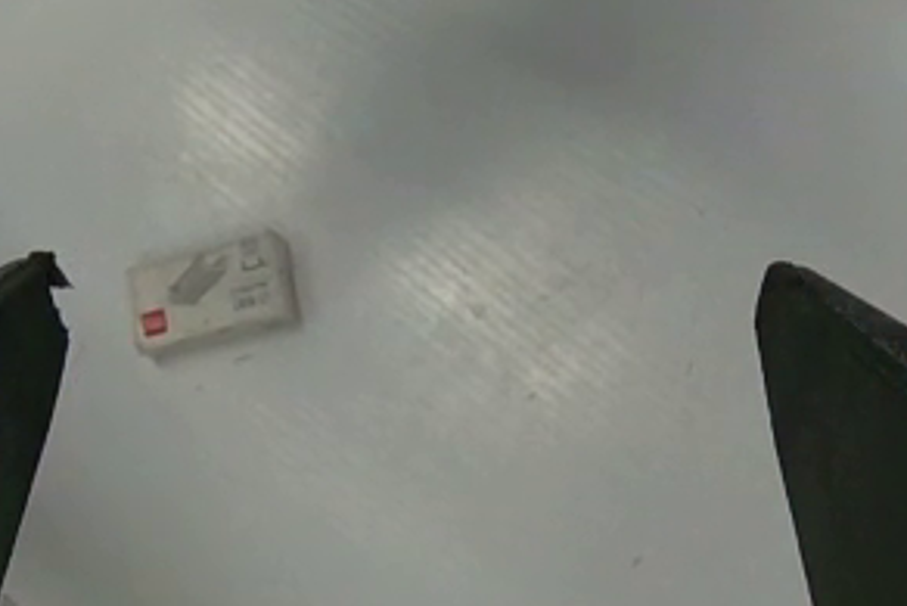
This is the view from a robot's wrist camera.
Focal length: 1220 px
> What is the real-world size of the small white eraser at its longest in m? No need to be exact. Use a full sentence.
The estimate for the length of the small white eraser is 0.05 m.
> How wide is the small white eraser where the fingers would close on it in m? No need to be exact. Use a full sentence.
The real-world width of the small white eraser is close to 0.03 m.
> Distance of the small white eraser from the lens in m? No need to be exact. Use a full sentence.
The small white eraser lies at roughly 0.41 m from the camera.
